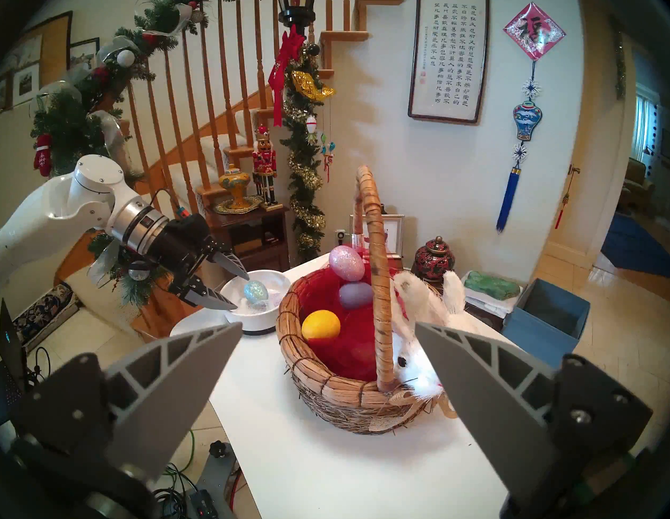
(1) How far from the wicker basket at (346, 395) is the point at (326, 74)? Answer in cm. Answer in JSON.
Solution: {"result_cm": 148.4}
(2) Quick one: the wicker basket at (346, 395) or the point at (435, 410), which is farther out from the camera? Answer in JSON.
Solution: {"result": "point at (435, 410)"}
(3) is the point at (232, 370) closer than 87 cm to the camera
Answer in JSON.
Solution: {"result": true}
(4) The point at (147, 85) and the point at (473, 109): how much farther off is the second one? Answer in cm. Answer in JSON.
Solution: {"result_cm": 20.5}
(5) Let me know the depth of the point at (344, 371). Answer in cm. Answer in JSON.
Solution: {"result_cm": 27.0}
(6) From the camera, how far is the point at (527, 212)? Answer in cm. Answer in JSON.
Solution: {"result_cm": 121.4}
